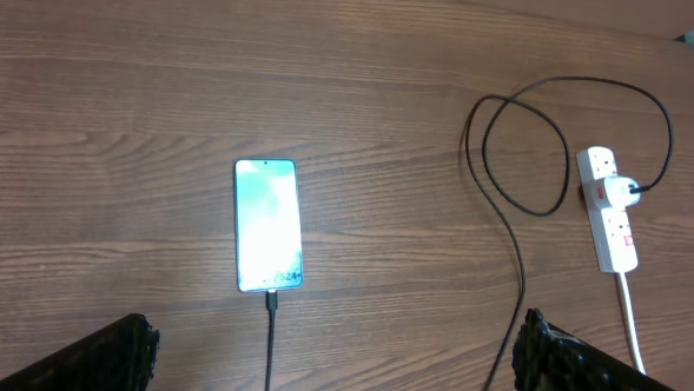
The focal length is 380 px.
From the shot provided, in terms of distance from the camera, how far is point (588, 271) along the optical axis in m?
0.620

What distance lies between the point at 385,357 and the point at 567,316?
1.016 ft

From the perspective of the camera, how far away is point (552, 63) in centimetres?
69.1

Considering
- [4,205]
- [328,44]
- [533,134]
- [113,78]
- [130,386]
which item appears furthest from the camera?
[533,134]

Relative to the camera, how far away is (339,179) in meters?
0.509

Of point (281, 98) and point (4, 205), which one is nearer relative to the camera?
point (4, 205)

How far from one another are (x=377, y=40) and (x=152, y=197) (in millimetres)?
383

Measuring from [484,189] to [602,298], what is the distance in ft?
0.894

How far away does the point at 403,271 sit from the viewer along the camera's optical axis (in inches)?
20.18

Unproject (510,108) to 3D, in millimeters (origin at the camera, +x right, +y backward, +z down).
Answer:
(269, -635, -143)

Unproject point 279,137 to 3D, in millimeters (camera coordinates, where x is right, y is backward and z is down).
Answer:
(-87, -493, -75)

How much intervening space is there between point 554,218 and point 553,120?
173 mm

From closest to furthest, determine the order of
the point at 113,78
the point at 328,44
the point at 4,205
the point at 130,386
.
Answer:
the point at 130,386 < the point at 4,205 < the point at 113,78 < the point at 328,44

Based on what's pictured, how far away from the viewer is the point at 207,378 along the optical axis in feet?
1.346

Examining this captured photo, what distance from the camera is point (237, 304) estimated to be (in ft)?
1.429

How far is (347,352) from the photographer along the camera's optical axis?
46.6 cm

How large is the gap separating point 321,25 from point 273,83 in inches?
4.70

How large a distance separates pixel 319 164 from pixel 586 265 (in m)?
0.465

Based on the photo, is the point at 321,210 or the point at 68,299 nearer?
the point at 68,299

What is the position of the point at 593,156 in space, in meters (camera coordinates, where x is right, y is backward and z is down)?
(0.407, -0.636, -0.065)

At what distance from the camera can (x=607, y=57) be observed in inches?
29.38

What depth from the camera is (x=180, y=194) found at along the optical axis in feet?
1.442

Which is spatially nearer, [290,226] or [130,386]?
[130,386]
